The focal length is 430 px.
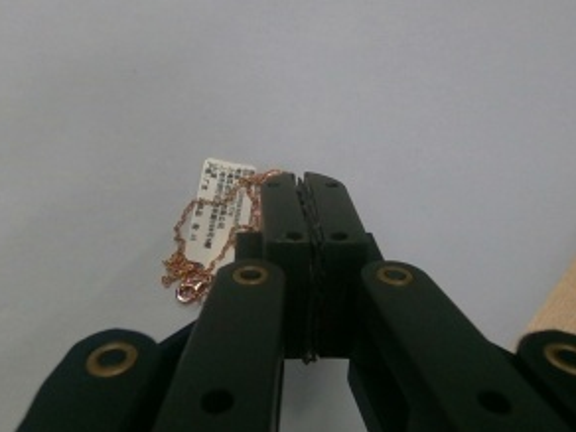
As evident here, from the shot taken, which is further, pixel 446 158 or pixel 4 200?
pixel 446 158

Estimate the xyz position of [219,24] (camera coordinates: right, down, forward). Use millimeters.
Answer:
(-22, -62, 138)

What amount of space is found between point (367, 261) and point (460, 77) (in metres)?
0.09

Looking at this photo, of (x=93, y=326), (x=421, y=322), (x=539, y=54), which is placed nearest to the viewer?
(x=421, y=322)

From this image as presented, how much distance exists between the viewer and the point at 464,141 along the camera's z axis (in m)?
0.14

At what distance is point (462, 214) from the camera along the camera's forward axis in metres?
0.13

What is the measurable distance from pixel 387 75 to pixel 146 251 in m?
0.09

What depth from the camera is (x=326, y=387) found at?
10.7 cm

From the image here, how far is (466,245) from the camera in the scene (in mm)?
125

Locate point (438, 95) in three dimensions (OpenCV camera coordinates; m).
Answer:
(0.049, -0.039, 0.141)

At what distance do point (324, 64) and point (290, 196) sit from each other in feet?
0.20

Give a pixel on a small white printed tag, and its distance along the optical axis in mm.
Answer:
[219,212], 116 mm

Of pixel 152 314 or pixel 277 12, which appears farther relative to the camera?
pixel 277 12

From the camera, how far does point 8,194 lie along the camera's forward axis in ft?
0.36

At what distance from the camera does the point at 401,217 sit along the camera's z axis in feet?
0.41

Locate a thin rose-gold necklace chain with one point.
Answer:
(192,253)

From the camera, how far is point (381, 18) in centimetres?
14.8

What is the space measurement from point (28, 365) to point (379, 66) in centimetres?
13.2

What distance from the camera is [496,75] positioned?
5.79 inches
